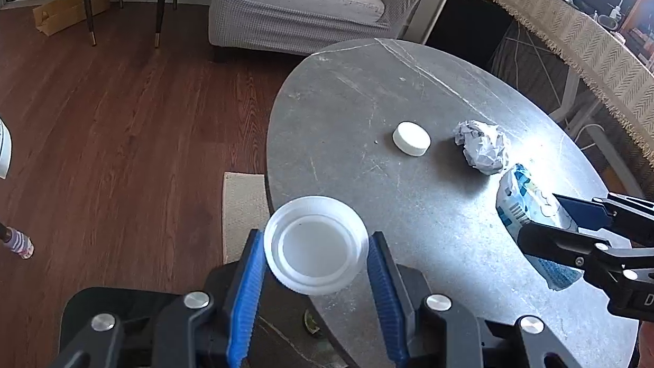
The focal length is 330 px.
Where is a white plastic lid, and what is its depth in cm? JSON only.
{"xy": [316, 245], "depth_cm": 12.1}
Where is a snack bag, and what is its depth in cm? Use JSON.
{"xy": [527, 204], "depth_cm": 15.9}
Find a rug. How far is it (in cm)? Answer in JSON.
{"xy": [242, 209], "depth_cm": 77.7}
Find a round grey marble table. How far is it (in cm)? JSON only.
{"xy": [371, 103], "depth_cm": 29.1}
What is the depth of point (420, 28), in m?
1.579
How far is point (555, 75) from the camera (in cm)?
122.6
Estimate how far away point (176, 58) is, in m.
1.116
